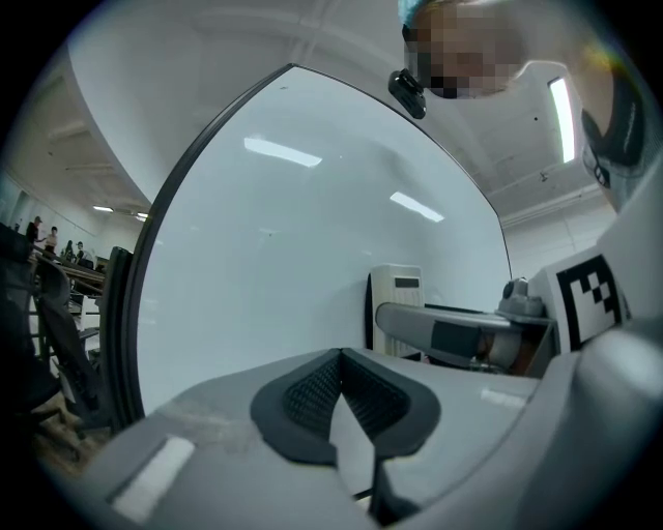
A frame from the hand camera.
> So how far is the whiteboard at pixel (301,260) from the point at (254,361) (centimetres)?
11.1 cm
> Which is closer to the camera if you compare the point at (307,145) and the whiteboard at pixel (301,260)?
the whiteboard at pixel (301,260)
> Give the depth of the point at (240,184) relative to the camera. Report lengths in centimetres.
14.2 cm
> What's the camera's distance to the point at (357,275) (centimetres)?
18.8 cm
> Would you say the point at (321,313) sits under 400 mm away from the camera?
yes
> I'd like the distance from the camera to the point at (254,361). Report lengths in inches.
4.8 in
